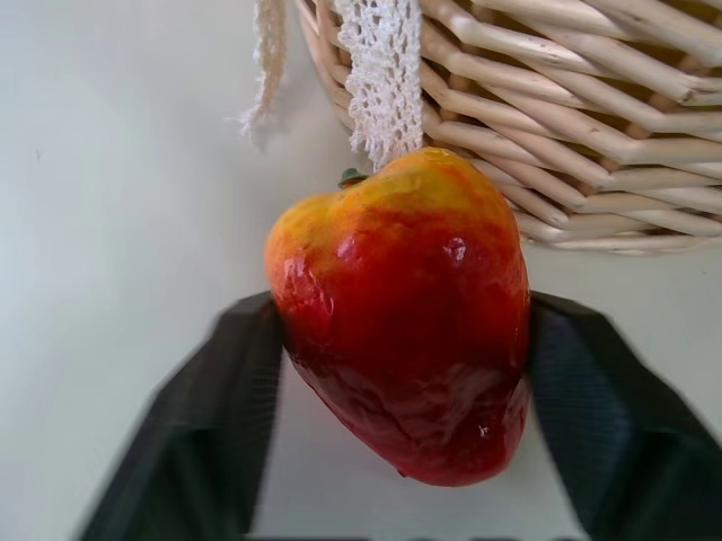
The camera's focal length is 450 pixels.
At what distance from the camera does the spot at 402,30 appear? Use meters. A rough figure will do. Digits only.
=> 0.08
What's the distance from my viewpoint to the spot at 426,406? Use meters. A rough figure will do. Digits only.
=> 0.08
Give me the range from the camera to the spot at 381,194. Use meters. A rough figure will do. Digits only.
=> 0.08
How much distance separates the camera from the spot at 539,408? Use meters. A rough figure will do. Digits only.
=> 0.09
Estimate how far from the lens the spot at 376,432 is. Use meters. A rough figure will do. Digits only.
=> 0.09
How distant is the spot at 402,30 from the spot at 539,408? Use meters. A rough figure will do. Digits only.
=> 0.08
Find the distance between the spot at 549,298 and the camera. Use meters. A rough figure will do. Digits only.
=> 0.09
